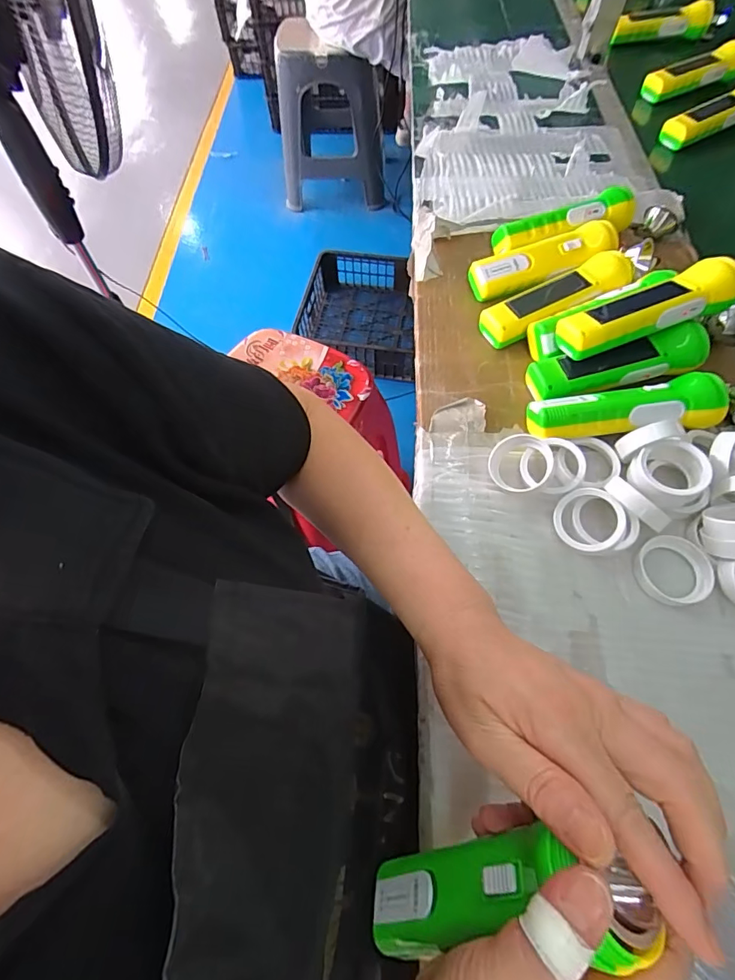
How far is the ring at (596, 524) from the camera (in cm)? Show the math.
Edge pixels: (552, 522), (639, 522)
Real size: about 7.0 cm
Apparent size = 639 - 552 = 87 px
Focal length: about 460 px
Distance from the camera = focal length * real size / apparent size = 460 * 7.0 / 87 = 37.0 cm
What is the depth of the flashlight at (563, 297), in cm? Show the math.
Edge pixels: (481, 334), (631, 260)
Real size: about 17.3 cm
Apparent size = sqrt((631 - 481)^2 + (334 - 260)^2) = 167 px
Distance from the camera = focal length * real size / apparent size = 460 * 17.3 / 167 = 47.7 cm
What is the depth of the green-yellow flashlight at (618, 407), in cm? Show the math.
Edge pixels: (525, 413), (730, 398)
Real size: about 18.0 cm
Apparent size = sqrt((730 - 525)^2 + (413 - 398)^2) = 206 px
Distance from the camera = focal length * real size / apparent size = 460 * 18.0 / 206 = 40.2 cm
